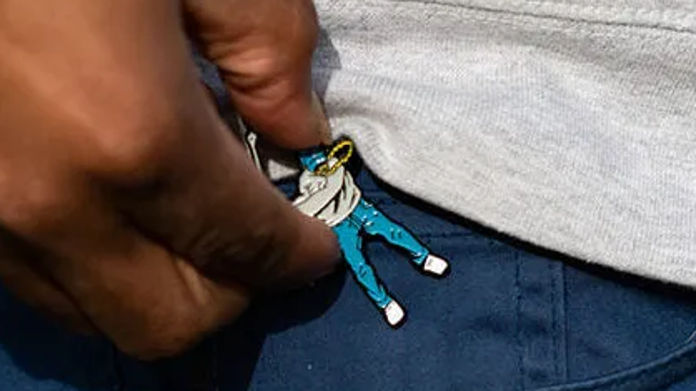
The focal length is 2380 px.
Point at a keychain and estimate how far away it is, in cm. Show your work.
Pixel: (353, 218)
Edge pixels: (252, 130), (405, 316)
Apparent span = √((405 - 252)² + (316 - 130)²) = 241 px
Real span ≈ 4.5 cm
Distance from the camera = focal length × real span / apparent span = 2380 × 4.5 / 241 = 44.4 cm
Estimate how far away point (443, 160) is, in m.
0.434
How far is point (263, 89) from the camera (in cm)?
42.7
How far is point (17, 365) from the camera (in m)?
0.472
